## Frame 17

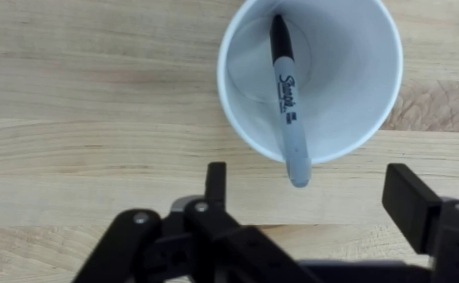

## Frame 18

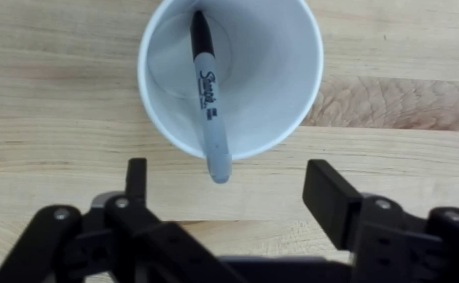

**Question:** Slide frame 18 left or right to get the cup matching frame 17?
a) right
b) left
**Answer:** a)

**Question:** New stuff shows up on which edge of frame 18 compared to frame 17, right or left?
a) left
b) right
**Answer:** b)

